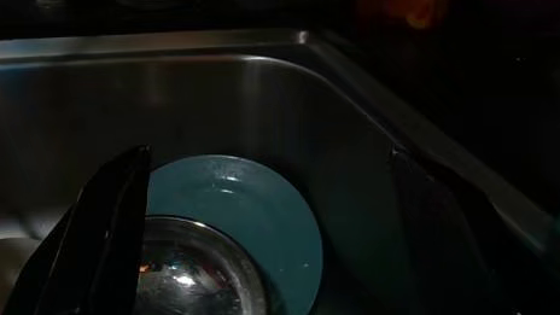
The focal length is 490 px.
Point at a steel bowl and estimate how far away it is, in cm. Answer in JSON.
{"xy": [191, 290], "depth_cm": 38.6}
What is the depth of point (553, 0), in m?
0.412
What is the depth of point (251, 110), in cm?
50.3
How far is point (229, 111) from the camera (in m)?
0.506
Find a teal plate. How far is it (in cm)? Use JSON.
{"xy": [256, 204], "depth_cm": 50.1}
